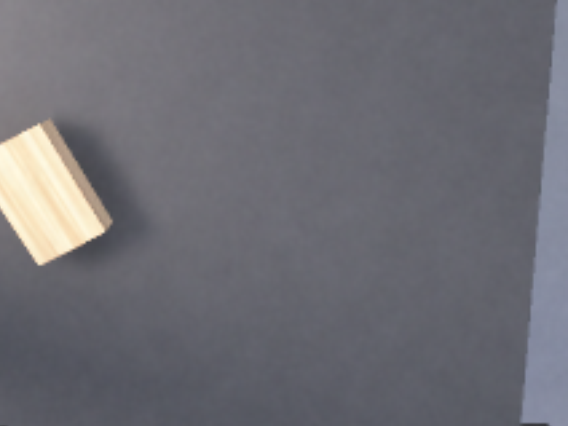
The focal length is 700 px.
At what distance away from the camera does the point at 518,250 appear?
379mm

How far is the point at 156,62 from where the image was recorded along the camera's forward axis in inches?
13.61

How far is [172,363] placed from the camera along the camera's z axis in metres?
0.385

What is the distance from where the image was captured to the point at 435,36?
34.9cm

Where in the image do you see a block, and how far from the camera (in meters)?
[44,191], 0.338 meters

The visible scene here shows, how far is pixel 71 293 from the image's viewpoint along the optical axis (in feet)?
1.220

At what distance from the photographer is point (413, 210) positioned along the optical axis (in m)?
0.371
